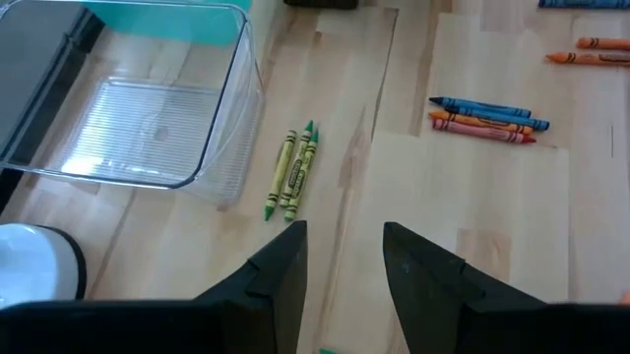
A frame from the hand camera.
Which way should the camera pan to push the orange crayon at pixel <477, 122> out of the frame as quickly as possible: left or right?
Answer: left
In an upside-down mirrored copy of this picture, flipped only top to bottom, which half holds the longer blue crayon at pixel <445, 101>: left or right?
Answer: right
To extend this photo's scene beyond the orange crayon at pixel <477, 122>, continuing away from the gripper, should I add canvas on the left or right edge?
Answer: right
